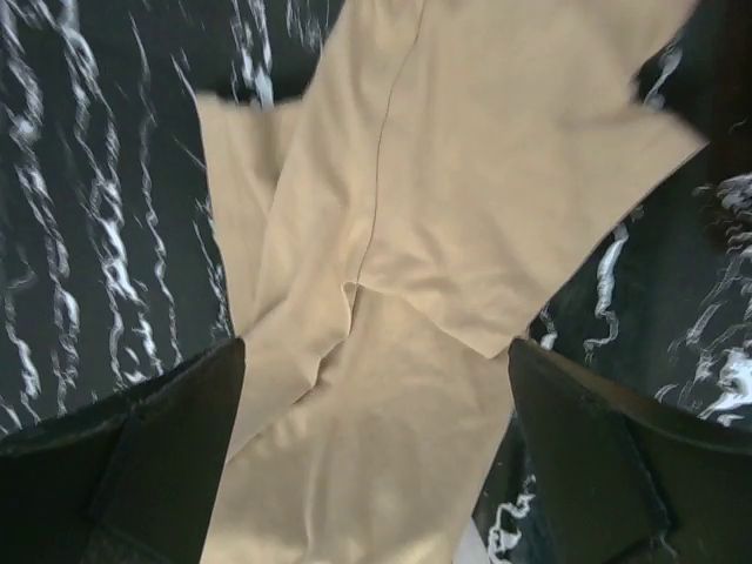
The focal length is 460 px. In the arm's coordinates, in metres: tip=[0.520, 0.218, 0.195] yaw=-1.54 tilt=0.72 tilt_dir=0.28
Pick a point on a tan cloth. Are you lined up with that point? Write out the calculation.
Tan cloth: at (405, 210)
Spot straight below the gripper: (425, 279)
Offset right in the image ≈ -0.013 m
Offset up in the image ≈ 0.041 m
Image right, in the arm's axes = (cos(yaw), sin(yaw)) = (cos(-1.54), sin(-1.54)) = (0.031, -1.000)
Image up, in the arm's axes = (-sin(yaw), cos(yaw)) = (1.000, 0.031)
Move = offset right × image right + offset up × image up = -0.013 × (0.031, -1.000) + 0.041 × (1.000, 0.031) = (0.041, 0.014) m
Goal = tip + move = (0.520, 0.218) + (0.041, 0.014) = (0.561, 0.232) m
Length of the move = √(0.041² + 0.014²) = 0.043 m
Lined up (within 0.02 m)? 0.043 ≥ 0.02, so no
